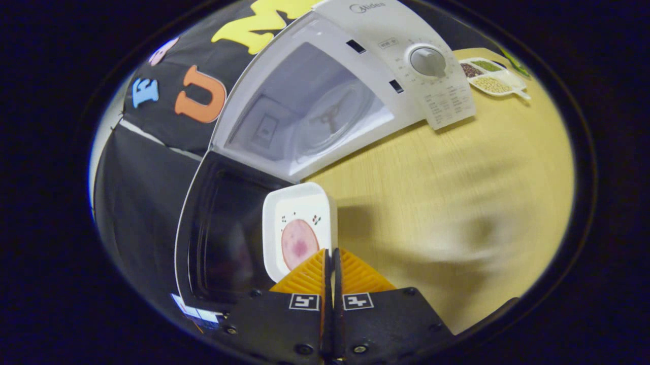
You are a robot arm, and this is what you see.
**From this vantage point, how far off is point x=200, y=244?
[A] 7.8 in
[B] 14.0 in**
[A]

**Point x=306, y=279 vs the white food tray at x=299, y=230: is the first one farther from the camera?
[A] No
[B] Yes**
[A]

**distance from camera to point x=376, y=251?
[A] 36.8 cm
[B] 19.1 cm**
[B]

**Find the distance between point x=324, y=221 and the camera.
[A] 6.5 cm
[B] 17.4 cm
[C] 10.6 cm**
[B]

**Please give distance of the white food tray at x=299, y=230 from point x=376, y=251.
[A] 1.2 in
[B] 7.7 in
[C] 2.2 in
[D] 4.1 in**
[D]

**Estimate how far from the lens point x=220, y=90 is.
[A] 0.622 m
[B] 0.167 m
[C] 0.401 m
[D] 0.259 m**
[C]

